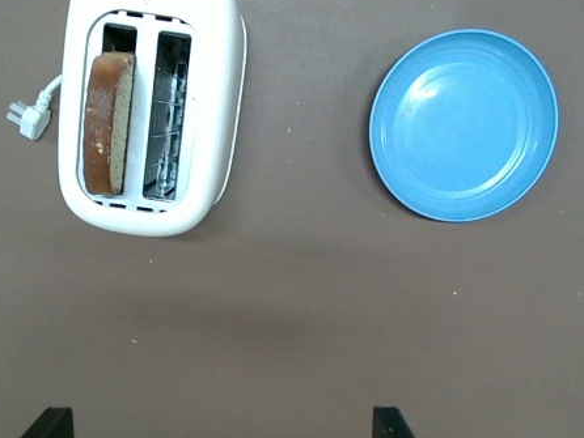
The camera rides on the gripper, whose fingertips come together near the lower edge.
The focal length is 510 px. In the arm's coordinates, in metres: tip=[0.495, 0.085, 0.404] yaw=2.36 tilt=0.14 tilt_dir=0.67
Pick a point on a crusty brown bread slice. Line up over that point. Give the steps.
Crusty brown bread slice: at (105, 113)
Spot straight below the gripper: (254, 197)
Error right in the picture ≈ -0.093 m
Error up in the picture ≈ 0.097 m
Picture right, in the arm's axes = (cos(yaw), sin(yaw)) = (cos(2.36), sin(2.36)) = (-0.710, 0.704)
Picture up, in the arm's axes = (-sin(yaw), cos(yaw)) = (-0.704, -0.710)
Move = error right × picture right + error up × picture up = -0.093 × (-0.710, 0.704) + 0.097 × (-0.704, -0.710) = (-0.002, -0.134) m
Goal = tip + move = (0.495, 0.085) + (-0.002, -0.134) = (0.493, -0.049) m
Length of the move = √((-0.002)² + (-0.134)²) = 0.134 m
Lined up to begin with (within 0.02 m)? 0.134 ≥ 0.02, so no
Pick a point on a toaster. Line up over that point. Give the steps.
Toaster: at (155, 41)
Spot straight below the gripper: (254, 197)
Error right in the picture ≈ -0.069 m
Error up in the picture ≈ 0.149 m
Picture right, in the arm's axes = (cos(yaw), sin(yaw)) = (cos(2.36), sin(2.36)) = (-0.710, 0.704)
Picture up, in the arm's axes = (-sin(yaw), cos(yaw)) = (-0.704, -0.710)
Move = error right × picture right + error up × picture up = -0.069 × (-0.710, 0.704) + 0.149 × (-0.704, -0.710) = (-0.056, -0.154) m
Goal = tip + move = (0.495, 0.085) + (-0.056, -0.154) = (0.439, -0.069) m
Length of the move = √((-0.056)² + (-0.154)²) = 0.164 m
Lined up to begin with (within 0.02 m)? 0.164 ≥ 0.02, so no
